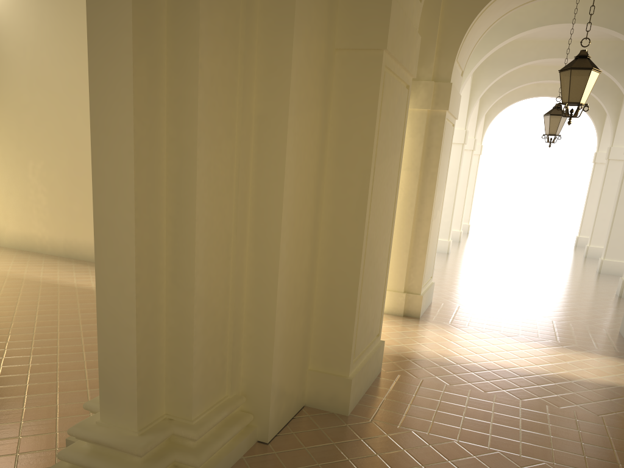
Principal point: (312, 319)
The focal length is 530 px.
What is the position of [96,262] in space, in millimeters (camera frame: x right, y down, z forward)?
(-1534, -404, 3799)

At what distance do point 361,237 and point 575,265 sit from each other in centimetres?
1519

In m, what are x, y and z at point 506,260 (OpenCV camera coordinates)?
(6.46, -1.94, 17.70)

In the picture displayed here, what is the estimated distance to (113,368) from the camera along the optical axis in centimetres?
398

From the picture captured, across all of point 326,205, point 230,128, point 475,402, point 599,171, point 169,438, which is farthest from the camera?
point 599,171

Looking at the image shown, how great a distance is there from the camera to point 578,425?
5.94 meters

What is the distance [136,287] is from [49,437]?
6.64 ft

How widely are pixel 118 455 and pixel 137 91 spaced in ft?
8.53

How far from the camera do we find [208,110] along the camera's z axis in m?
3.74

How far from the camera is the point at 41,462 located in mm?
4427

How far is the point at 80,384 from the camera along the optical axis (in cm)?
591

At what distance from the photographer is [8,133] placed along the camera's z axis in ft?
40.1

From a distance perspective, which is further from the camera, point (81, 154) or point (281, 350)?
point (81, 154)

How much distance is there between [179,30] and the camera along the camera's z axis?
3.54m

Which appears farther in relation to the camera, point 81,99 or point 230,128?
point 81,99

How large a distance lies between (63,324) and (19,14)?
7875 millimetres

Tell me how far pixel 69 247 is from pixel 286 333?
9314 mm

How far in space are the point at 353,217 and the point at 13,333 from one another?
5.09m

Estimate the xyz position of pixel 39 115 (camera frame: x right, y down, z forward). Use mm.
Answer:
(-6007, -4497, 11782)

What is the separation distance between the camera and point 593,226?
19856mm

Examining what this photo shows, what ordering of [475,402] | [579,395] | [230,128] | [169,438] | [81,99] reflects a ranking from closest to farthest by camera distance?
[230,128], [169,438], [475,402], [579,395], [81,99]

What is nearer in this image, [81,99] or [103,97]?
[103,97]

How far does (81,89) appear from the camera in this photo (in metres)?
11.2
